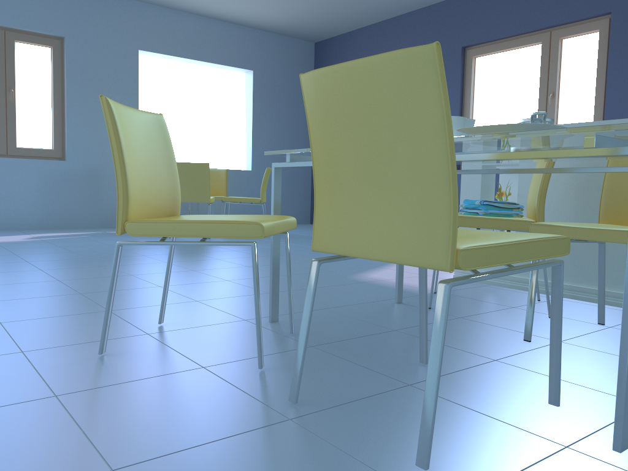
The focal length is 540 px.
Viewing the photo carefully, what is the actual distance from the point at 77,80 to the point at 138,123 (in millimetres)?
4696

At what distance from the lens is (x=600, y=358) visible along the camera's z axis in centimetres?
157

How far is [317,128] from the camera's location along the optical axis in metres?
1.10

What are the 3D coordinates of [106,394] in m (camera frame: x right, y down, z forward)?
(-0.46, 0.35, 1.21)

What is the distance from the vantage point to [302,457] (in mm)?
941

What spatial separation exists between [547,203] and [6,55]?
5189mm

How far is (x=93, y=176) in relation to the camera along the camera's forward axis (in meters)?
5.84

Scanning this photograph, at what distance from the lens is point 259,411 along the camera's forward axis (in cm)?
113

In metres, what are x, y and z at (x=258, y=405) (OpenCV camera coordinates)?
(-0.12, 0.36, 1.16)

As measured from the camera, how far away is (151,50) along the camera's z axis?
612 centimetres

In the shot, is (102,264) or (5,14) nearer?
(102,264)

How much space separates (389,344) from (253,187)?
18.3 ft

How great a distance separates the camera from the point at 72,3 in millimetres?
5582

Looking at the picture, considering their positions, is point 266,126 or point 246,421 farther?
point 266,126

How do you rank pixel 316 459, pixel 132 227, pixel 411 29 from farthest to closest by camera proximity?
pixel 411 29 > pixel 132 227 > pixel 316 459

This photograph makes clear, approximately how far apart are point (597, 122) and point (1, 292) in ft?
8.78

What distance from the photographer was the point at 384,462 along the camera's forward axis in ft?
3.06

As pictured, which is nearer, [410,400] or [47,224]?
[410,400]

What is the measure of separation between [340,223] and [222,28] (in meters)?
6.19

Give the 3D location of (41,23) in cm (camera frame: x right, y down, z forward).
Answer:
(-272, -211, 543)

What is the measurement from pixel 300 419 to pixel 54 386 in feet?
1.93

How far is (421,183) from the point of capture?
93 cm

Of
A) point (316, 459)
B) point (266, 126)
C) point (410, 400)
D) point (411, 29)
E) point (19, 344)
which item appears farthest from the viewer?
point (266, 126)
